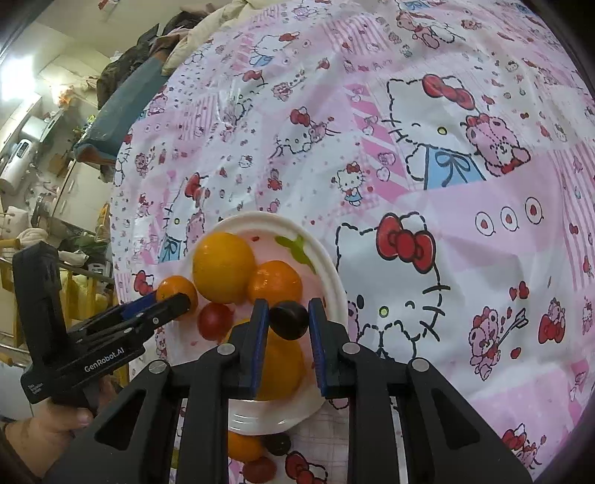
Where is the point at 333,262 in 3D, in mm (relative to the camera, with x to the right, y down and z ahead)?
(33, 10, 168)

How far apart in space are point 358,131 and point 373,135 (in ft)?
0.054

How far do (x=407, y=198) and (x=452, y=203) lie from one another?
33 millimetres

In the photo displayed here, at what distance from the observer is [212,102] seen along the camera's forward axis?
0.348 m

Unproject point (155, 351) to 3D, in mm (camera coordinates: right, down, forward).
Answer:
(-174, 135, 241)

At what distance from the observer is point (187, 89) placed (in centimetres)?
38.3

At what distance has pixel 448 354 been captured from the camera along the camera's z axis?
101 millimetres

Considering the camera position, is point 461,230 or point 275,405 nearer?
point 461,230

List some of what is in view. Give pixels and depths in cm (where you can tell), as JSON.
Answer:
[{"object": "pink patterned cloth", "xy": [464, 209], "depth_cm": 11.7}, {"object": "orange fruit", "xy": [244, 445]}, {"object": "red fruit", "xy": [260, 468]}, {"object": "dark plum", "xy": [289, 320], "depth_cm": 11.3}, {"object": "plate", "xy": [323, 261], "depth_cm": 16.1}]

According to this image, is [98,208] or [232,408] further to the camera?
[98,208]

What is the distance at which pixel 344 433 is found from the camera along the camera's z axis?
126 mm

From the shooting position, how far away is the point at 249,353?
7.7 centimetres

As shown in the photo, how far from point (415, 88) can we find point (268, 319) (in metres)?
0.235

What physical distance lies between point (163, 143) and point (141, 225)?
0.171 metres

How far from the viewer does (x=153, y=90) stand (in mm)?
454

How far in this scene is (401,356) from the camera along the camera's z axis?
0.390 ft

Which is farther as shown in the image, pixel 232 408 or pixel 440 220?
pixel 232 408

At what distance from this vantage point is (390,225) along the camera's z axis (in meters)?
0.146
